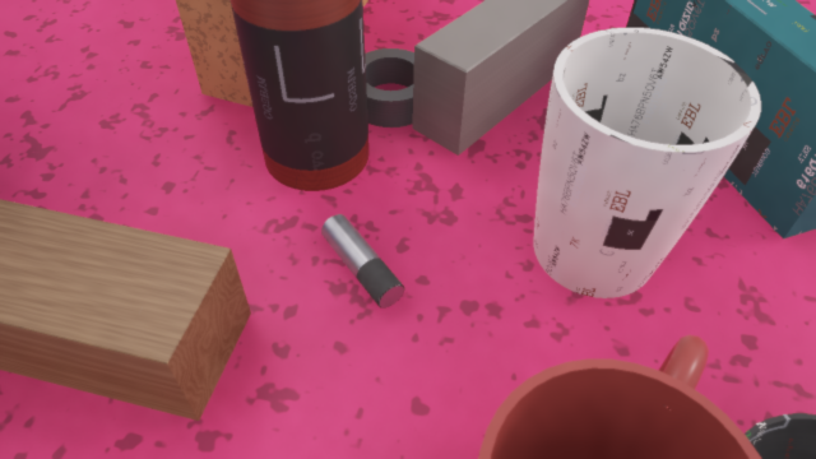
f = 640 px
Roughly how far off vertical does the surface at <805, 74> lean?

1°.

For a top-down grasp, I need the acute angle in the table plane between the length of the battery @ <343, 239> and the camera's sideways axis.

55°.

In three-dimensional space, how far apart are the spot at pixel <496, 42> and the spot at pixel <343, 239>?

5.0 in.

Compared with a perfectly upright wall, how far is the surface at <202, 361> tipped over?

0°.

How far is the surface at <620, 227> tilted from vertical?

5°.

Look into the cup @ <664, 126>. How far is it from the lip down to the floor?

3.6 in.

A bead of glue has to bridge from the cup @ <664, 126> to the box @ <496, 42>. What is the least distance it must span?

2.1 in.

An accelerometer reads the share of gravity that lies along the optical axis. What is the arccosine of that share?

40°.

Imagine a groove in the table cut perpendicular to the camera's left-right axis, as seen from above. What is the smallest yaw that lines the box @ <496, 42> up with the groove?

41°.

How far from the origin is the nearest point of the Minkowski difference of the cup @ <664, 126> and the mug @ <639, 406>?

1.8 in.

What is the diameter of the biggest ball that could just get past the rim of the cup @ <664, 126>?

2.7 in.

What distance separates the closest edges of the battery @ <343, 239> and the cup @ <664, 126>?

2.6 in.

